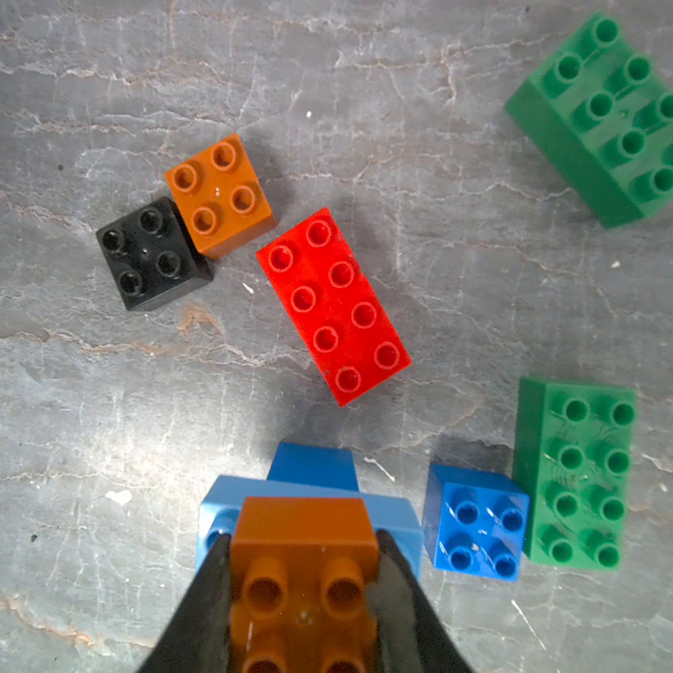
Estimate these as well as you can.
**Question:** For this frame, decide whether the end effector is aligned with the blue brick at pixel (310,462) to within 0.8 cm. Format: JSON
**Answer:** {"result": false}

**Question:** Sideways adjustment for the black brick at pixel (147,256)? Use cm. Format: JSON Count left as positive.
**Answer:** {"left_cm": 6.0}

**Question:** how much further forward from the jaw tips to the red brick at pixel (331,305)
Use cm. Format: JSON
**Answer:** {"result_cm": 6.8}

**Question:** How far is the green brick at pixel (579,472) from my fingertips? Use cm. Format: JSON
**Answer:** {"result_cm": 11.1}

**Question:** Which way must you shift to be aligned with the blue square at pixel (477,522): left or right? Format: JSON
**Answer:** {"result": "right"}

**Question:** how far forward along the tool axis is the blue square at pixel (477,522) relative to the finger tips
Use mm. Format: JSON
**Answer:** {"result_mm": 32}

